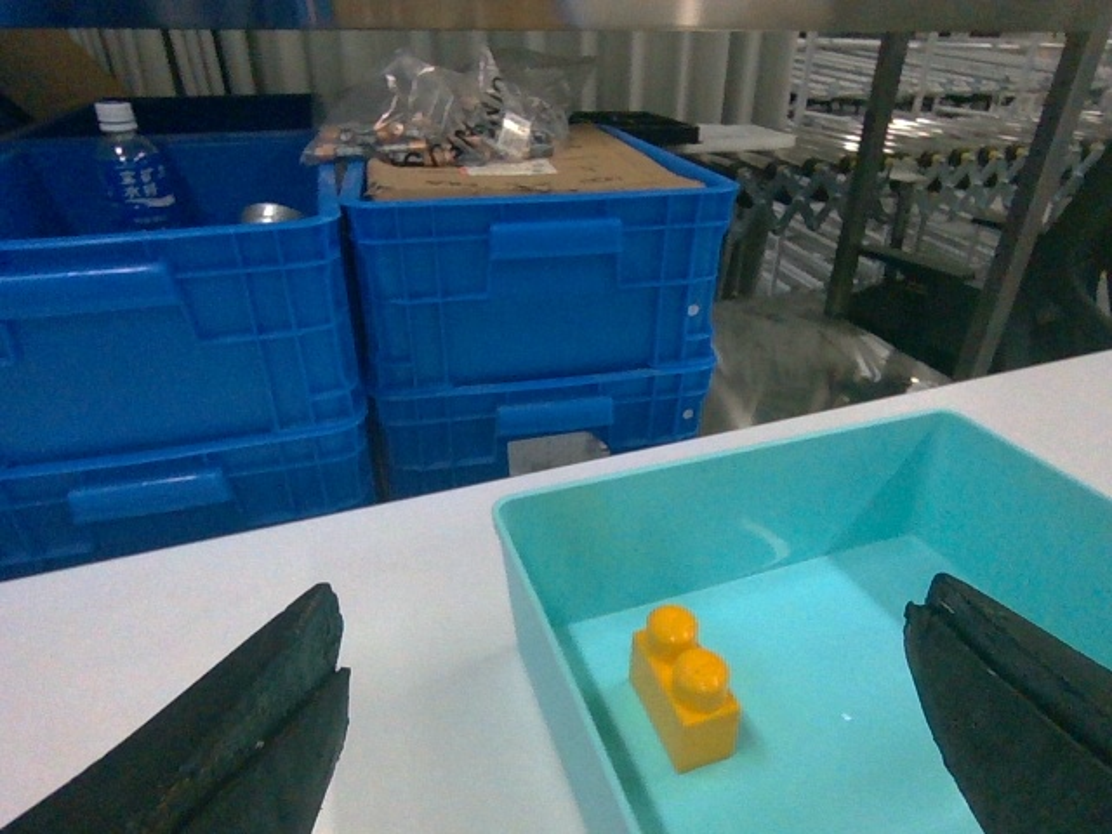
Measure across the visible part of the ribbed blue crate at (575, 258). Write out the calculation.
True size ≈ 30.1 cm
Edge pixels: (360, 281), (719, 244)
Size in the image = √((719 - 360)² + (281 - 244)²) = 361 px
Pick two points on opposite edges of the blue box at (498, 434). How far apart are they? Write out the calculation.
True size ≈ 29.9 cm
Edge pixels: (384, 446), (700, 413)
Size in the image = √((700 - 384)² + (446 - 413)²) = 318 px
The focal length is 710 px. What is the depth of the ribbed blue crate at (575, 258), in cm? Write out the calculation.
Depth = focal length · true size / size in the image = 710 · 30.1 / 361 = 59.2 cm
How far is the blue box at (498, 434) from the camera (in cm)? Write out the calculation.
Depth = focal length · true size / size in the image = 710 · 29.9 / 318 = 66.8 cm
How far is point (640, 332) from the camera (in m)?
0.623
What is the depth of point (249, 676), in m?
0.081
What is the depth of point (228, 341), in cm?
48.7
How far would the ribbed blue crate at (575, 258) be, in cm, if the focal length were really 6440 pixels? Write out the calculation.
Depth = focal length · true size / size in the image = 6440 · 30.1 / 361 = 537.0 cm
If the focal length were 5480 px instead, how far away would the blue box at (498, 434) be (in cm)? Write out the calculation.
Depth = focal length · true size / size in the image = 5480 · 29.9 / 318 = 515.3 cm
